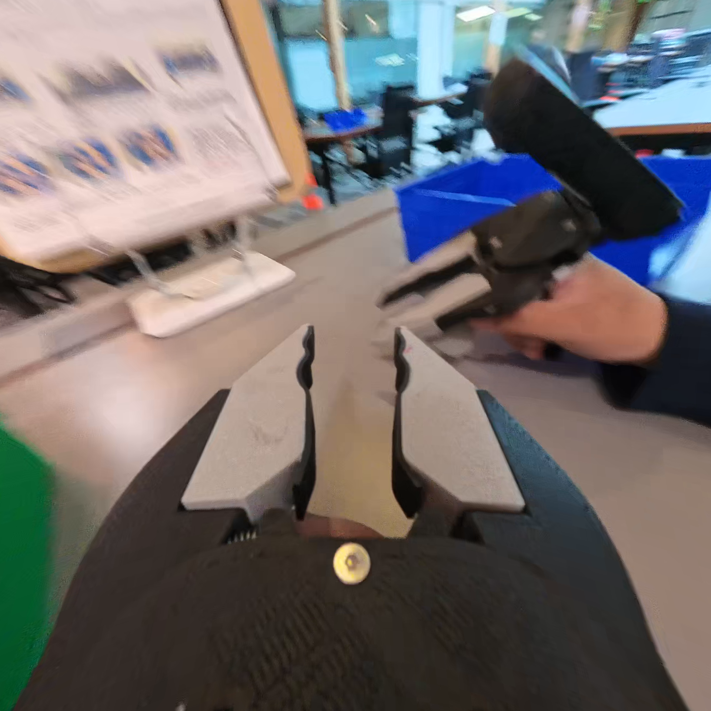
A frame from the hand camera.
Operator: am i right that the point at [221, 208] is further from camera than the point at [484, 148]
Robot: Nope.
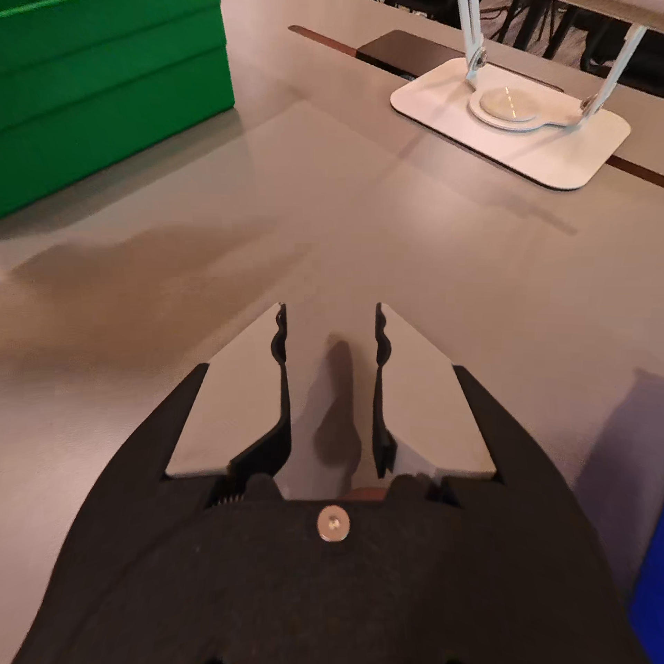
Operator: am i right that the point at [361, 425] is further from camera than the point at [211, 313]
Robot: Nope.
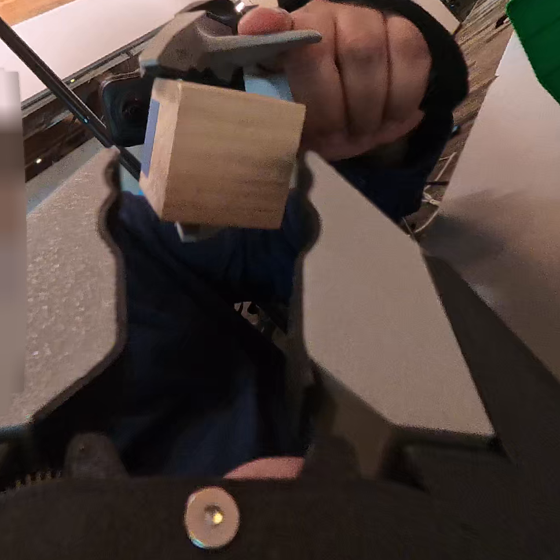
Operator: am i right that the point at [173, 341] is further from camera than the point at [97, 63]
Robot: Nope.
